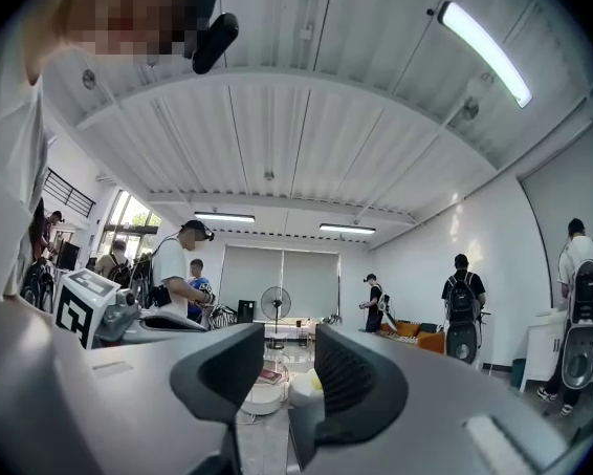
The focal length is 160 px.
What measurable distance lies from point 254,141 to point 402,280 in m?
3.946

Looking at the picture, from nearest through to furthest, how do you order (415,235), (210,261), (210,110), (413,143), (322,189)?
(210,110) < (413,143) < (322,189) < (415,235) < (210,261)

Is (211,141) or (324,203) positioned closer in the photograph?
(211,141)

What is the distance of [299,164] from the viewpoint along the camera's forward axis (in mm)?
1957

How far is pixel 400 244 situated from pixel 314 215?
87.02 inches

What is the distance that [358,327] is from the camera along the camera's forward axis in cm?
381.9

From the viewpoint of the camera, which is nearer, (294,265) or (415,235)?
(415,235)

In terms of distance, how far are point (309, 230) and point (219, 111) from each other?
10.202ft

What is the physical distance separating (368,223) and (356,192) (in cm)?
128.8

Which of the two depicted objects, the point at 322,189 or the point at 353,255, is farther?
the point at 353,255

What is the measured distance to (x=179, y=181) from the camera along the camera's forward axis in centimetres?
221.8

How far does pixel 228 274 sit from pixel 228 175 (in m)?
2.835

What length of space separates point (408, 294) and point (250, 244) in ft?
13.577

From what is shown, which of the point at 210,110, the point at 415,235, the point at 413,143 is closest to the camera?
the point at 210,110

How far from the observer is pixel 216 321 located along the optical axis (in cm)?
313.9

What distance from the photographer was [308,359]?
98.78 inches

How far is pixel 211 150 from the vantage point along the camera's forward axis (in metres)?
1.693

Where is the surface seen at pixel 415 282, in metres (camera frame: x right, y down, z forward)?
(2.534, 0.921, 2.855)

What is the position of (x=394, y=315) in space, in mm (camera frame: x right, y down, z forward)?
(2424, 1864, 3295)

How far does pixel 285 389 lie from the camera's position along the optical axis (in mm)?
1309

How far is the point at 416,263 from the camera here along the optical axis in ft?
9.495

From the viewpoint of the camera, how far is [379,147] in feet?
5.228

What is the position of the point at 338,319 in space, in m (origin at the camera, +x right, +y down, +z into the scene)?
(1.139, 2.144, 3.810)
